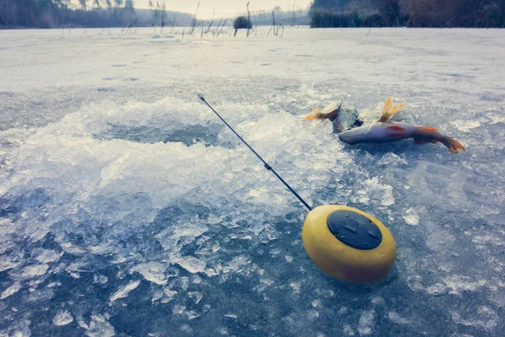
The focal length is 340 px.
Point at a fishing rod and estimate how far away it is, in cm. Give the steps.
Pixel: (341, 237)
Edge pixels: (198, 97), (385, 275)
Size in the image = √((385 - 198)² + (275 - 97)²) = 258 px
Physical size ≈ 20.0 cm
Distance = focal length × physical size / size in the image = 340 × 20.0 / 258 = 26.4 cm
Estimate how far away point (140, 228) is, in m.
0.323
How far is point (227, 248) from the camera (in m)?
0.303
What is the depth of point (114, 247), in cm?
30.4
